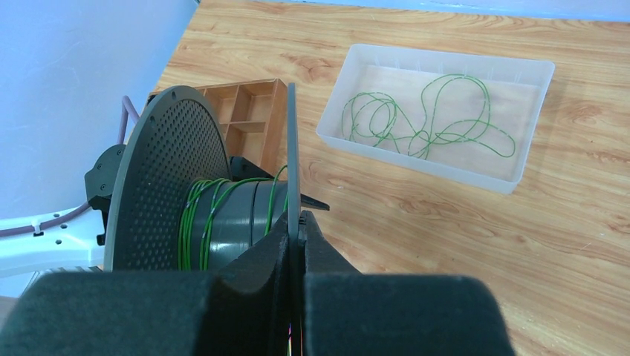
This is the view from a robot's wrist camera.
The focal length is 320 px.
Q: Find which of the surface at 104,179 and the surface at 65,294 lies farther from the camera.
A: the surface at 104,179
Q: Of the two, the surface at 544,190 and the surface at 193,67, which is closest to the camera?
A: the surface at 544,190
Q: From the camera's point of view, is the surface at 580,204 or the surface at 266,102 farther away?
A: the surface at 266,102
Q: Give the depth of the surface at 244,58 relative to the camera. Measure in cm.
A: about 71.1 cm
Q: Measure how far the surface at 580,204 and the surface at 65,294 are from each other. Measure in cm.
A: about 51.1 cm
